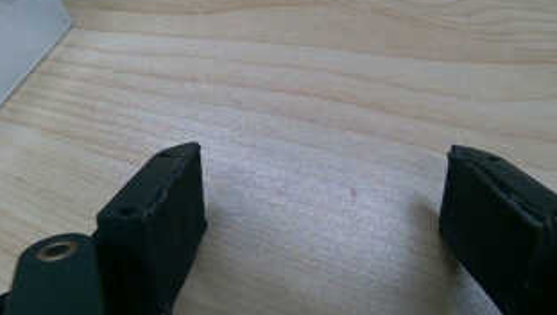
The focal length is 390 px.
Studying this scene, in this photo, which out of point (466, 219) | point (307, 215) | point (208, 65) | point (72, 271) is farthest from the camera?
point (208, 65)

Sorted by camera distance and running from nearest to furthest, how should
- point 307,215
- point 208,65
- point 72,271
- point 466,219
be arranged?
1. point 72,271
2. point 466,219
3. point 307,215
4. point 208,65

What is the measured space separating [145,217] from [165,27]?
0.327 feet

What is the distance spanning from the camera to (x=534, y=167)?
11.2 centimetres

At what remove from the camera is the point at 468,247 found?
0.080 metres

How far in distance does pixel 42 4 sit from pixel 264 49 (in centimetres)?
7.4

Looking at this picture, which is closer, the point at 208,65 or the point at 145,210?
the point at 145,210

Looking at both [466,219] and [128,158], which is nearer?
[466,219]

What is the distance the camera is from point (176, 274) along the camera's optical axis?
7.4 cm

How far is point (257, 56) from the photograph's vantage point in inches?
5.30

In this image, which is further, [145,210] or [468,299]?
[468,299]

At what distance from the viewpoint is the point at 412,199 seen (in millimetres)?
108

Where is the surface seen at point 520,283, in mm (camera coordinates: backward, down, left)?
(-65, 22, -41)

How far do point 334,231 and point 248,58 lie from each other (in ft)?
0.219

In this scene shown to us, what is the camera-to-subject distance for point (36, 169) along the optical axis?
0.380 feet

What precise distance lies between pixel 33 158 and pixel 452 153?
0.382 feet

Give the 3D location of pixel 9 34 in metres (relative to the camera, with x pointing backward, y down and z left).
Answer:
(-0.122, -0.038, 0.083)

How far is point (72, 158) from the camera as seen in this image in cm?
11.7

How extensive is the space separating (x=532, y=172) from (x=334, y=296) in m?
0.069

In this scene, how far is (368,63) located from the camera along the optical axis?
0.434 feet

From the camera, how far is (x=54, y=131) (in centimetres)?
12.2

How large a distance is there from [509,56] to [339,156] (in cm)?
7.4

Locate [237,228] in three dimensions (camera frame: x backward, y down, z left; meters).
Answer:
(-0.105, 0.019, 0.011)
